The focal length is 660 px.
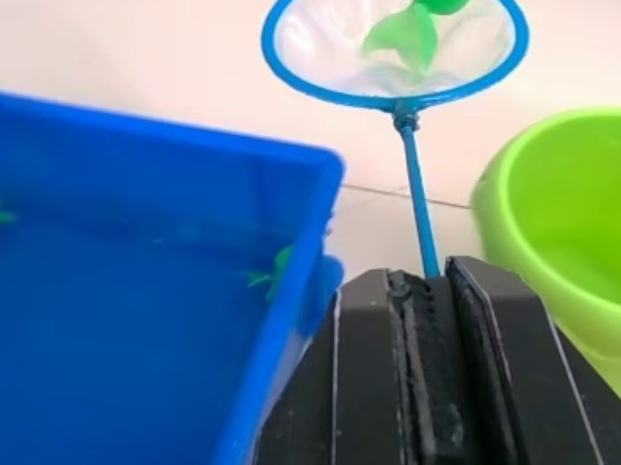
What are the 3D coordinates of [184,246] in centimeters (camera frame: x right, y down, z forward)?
(-6.1, 0.8, 33.5)

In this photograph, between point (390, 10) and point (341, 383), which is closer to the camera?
point (341, 383)

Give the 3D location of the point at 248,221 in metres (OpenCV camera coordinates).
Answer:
(-0.028, -0.005, 0.310)

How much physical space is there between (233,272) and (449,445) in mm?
270

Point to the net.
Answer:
[321,29]

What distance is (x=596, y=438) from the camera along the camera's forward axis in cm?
5.8

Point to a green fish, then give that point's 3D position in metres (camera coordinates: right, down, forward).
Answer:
[422,0], at (0.033, -0.068, 0.196)

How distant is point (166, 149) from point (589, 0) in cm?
35.8

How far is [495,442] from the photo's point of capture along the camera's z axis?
0.06m

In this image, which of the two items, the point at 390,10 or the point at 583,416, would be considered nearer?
the point at 583,416

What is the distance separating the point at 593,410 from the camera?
6.0cm

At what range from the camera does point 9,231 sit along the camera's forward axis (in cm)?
35.3

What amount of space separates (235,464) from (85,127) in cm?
16.8

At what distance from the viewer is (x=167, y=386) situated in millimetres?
292

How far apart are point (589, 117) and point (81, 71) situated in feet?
1.04

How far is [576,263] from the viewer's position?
0.998 feet

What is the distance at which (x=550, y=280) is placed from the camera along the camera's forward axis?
21.3cm

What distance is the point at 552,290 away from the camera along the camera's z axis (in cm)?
21.3
